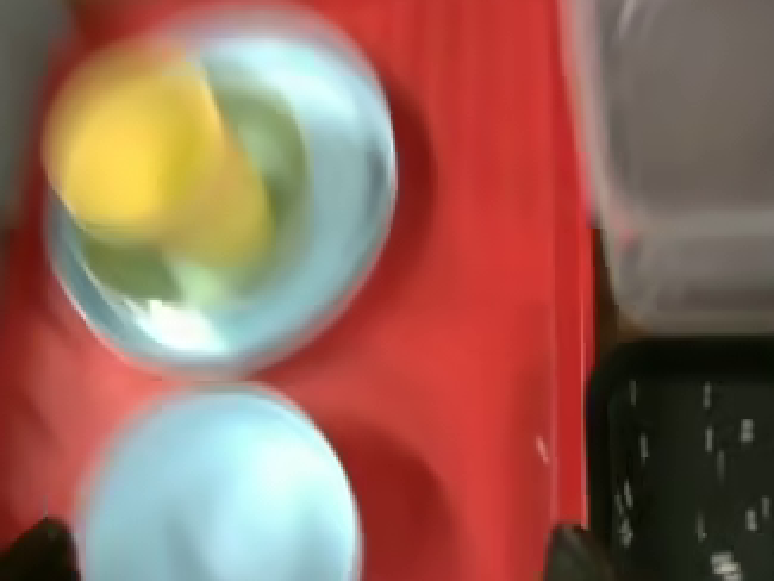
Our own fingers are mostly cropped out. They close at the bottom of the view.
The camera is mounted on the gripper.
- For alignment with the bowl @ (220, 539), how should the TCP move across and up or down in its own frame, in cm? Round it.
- It's 4 cm left and 18 cm down in the gripper's frame.
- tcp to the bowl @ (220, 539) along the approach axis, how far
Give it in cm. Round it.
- The bowl @ (220, 539) is 19 cm ahead.
